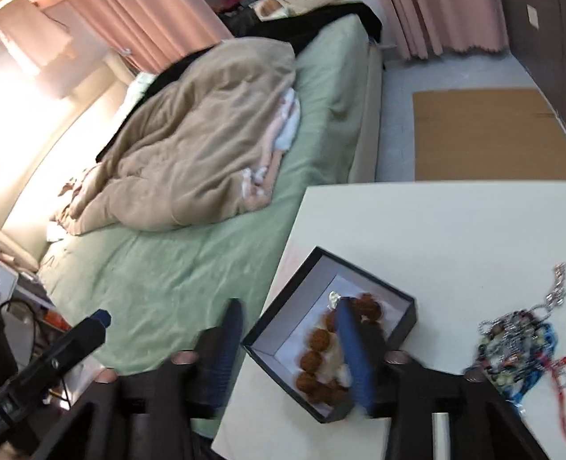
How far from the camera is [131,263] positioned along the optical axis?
0.530 meters

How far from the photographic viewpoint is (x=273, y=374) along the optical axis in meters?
0.200

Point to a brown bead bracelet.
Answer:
[314, 359]

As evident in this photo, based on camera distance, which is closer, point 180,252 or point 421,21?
point 180,252

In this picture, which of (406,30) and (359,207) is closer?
(359,207)

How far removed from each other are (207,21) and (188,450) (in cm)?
200.5

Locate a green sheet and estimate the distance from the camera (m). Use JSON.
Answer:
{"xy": [178, 259], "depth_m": 0.443}

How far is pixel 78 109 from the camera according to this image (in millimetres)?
1547

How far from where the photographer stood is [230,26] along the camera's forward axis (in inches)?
57.27

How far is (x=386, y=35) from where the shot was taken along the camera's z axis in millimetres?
1180

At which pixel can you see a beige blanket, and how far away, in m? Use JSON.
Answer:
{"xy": [205, 153], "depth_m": 0.475}

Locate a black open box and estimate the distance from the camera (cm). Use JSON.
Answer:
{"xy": [401, 302], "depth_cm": 19.5}

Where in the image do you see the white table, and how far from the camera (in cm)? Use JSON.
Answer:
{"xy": [462, 233], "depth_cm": 23.6}

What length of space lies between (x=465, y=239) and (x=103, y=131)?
234.1 cm

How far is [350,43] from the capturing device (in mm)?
736

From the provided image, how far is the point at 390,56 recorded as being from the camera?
130.5 centimetres

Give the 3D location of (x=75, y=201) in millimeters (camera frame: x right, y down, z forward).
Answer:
(-949, -134, 982)

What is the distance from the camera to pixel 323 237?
0.325m

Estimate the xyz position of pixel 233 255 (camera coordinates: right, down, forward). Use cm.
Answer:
(-7.1, 3.6, 38.7)

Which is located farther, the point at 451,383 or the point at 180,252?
the point at 180,252

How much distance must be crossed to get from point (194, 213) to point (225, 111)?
0.256 m

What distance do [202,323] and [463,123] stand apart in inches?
43.78
